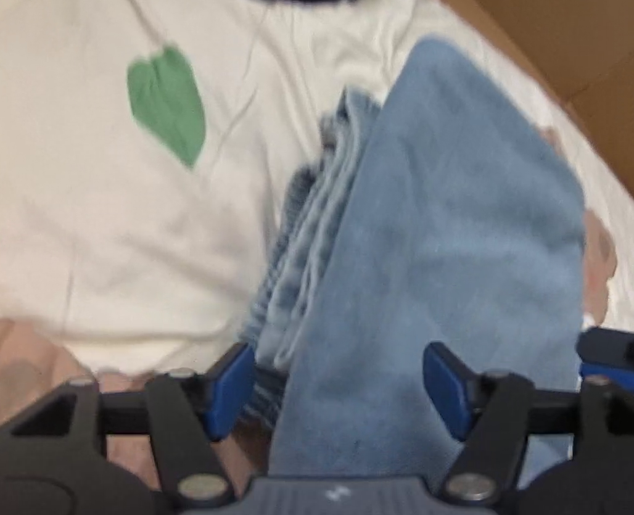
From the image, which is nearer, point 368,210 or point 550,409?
point 550,409

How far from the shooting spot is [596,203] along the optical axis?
49.4cm

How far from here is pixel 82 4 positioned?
239 mm

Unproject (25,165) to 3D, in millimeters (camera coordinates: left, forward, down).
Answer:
(157, 202, -46)

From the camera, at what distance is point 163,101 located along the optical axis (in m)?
0.247

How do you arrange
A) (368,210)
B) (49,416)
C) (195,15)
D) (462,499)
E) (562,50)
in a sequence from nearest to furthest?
(462,499), (49,416), (368,210), (195,15), (562,50)

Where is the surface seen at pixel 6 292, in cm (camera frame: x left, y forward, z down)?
(15.2, 18.3, 1.9)

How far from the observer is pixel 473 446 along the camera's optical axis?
0.068 meters

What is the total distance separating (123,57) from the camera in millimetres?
242

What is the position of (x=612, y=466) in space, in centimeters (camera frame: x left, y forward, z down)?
(-4.6, 5.4, 3.4)

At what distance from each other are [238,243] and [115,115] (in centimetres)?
10.4

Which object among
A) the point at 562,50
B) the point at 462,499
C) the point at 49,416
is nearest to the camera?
the point at 462,499

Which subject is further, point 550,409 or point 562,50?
point 562,50

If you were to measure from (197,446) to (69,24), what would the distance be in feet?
0.916

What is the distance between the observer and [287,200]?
0.905 ft

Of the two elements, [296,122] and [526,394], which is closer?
[526,394]

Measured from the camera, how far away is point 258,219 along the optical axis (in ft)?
0.861

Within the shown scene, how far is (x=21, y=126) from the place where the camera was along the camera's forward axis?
0.674 feet

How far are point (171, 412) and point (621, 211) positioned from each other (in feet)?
2.131

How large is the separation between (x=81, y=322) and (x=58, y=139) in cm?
10.1

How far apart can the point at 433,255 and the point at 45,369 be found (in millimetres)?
204

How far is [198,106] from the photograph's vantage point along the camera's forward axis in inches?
10.09

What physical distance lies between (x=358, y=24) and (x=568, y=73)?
41.6cm
